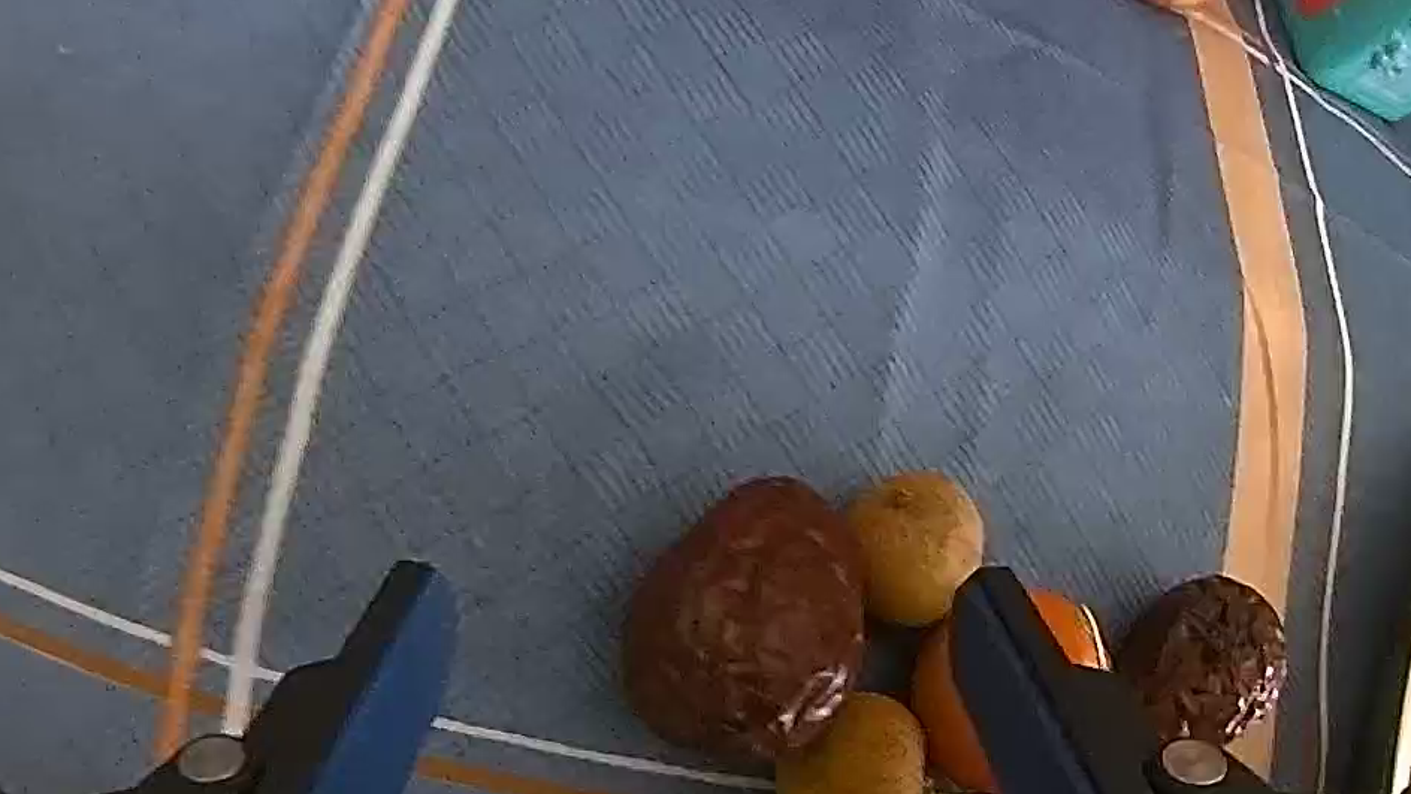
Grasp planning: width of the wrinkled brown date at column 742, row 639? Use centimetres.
4.0

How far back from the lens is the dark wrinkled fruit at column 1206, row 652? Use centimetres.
14.0

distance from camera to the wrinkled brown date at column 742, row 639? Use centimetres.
11.7

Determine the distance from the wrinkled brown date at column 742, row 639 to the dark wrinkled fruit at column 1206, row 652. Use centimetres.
9.1

